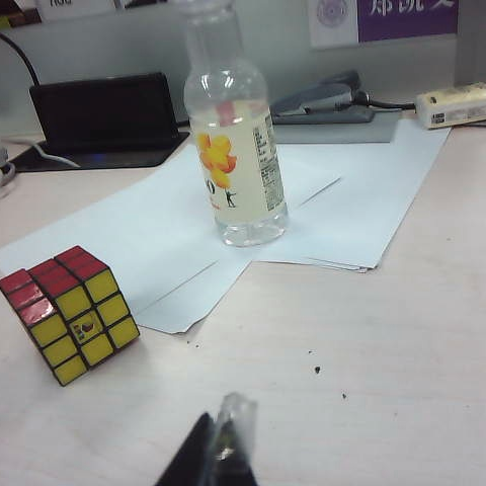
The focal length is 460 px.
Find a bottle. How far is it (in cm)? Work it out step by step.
Position in the image: (226, 91)
Edges: (190, 126), (268, 113)
Size in pixels = √((268 - 190)² + (126 - 113)²) = 79 px
Actual size ≈ 5.9 cm
Distance from the camera = focal length · actual size / size in pixels = 460 · 5.9 / 79 = 34.4 cm
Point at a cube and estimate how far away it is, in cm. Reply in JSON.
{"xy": [68, 303], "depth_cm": 27.9}
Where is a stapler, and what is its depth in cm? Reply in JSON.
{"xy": [327, 101], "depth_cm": 58.5}
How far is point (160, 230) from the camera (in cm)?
44.4
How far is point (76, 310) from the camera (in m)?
0.283
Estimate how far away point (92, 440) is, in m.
0.259
